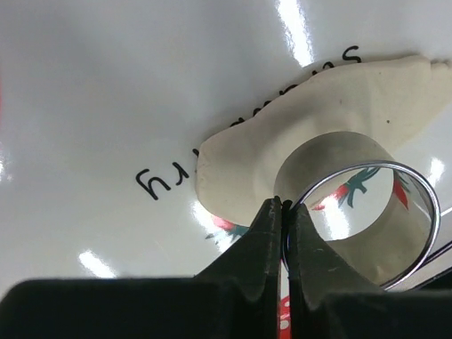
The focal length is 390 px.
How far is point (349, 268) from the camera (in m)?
0.084
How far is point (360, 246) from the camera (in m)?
0.166
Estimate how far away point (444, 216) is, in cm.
25.7
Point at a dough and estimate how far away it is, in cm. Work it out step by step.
Pixel: (357, 96)
Edge pixels: (197, 193), (450, 64)
Apparent size = √((450 − 197)² + (193 − 64)²) = 284 px
Real size ≈ 13.3 cm
Distance from the camera = focal length × real size ÷ apparent size = 390 × 13.3 ÷ 284 = 18.3 cm
